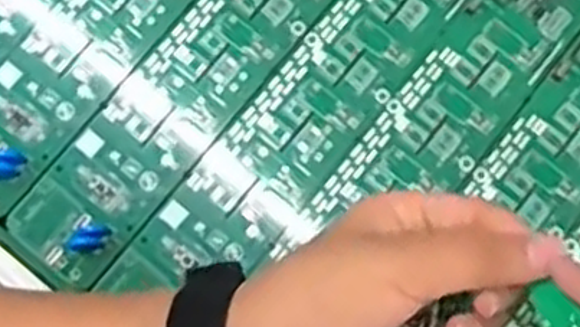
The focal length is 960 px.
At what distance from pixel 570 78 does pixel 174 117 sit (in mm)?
177

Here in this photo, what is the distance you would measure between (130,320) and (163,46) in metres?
0.135

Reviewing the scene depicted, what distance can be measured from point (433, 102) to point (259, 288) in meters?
0.136

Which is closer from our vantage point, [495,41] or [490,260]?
[490,260]

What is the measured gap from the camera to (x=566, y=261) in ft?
1.059

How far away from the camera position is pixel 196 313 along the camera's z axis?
331 mm

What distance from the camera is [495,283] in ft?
1.068

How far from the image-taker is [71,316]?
35.6cm

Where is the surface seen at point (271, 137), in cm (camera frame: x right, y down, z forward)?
(-0.8, -1.2, 42.3)

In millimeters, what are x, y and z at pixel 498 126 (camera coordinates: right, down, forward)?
(93, -17, 423)

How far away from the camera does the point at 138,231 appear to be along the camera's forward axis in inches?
16.47

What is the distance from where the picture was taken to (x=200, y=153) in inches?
16.64

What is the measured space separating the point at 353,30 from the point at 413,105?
4.3cm

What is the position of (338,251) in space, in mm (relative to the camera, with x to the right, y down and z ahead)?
(17, 30, 336)

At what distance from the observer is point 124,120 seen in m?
0.424

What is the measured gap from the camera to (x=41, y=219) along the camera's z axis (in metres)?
0.418

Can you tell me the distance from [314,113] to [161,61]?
7.2 centimetres

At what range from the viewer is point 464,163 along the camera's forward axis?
1.381 feet

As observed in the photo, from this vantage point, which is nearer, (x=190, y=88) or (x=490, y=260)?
(x=490, y=260)

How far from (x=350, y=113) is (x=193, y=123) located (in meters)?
0.070

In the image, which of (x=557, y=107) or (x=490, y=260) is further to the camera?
(x=557, y=107)
